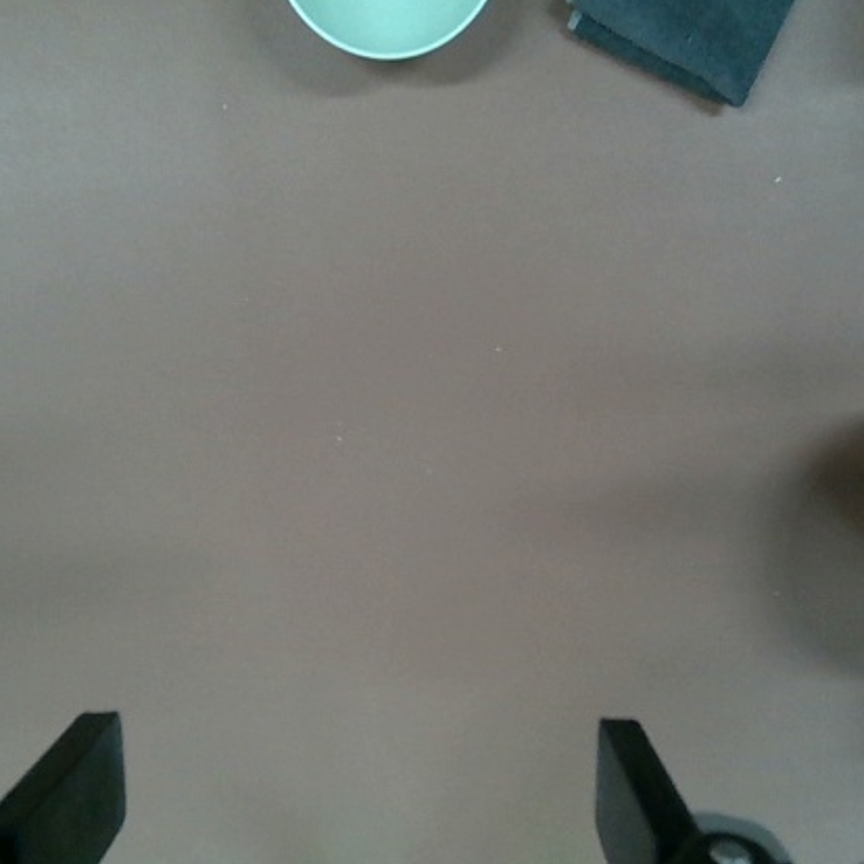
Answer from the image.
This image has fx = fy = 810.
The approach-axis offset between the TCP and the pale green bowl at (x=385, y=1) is 12.6 inches.
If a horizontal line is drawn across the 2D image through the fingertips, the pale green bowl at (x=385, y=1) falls above it.
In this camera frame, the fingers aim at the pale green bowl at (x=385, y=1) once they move up.
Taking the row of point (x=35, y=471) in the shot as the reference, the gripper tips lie below it.
